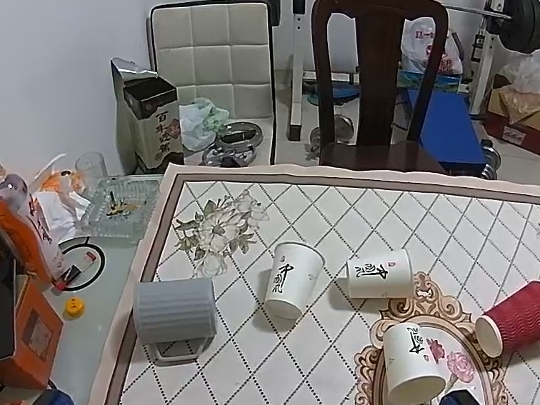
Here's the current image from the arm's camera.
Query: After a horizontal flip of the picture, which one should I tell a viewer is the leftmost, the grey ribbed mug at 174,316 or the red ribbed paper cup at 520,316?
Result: the red ribbed paper cup
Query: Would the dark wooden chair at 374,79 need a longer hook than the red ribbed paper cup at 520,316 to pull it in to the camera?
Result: yes
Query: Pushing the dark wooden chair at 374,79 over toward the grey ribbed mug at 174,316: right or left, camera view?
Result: left
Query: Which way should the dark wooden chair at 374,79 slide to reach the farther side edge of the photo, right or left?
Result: left
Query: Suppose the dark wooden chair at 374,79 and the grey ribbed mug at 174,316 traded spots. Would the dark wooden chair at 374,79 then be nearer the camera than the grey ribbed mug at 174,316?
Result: yes
